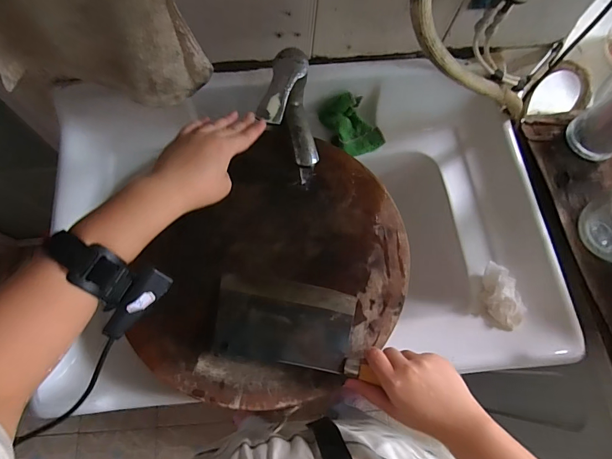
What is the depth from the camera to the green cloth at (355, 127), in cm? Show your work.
Edges: (333, 95), (365, 154)
Physical size parallel to the image plane ≈ 10.8 cm
Apparent size = √((365 − 333)² + (154 − 95)²) = 67 px
Focal length ≈ 370 px
Distance from the camera = focal length × physical size ÷ apparent size = 370 × 10.8 ÷ 67 = 59.6 cm
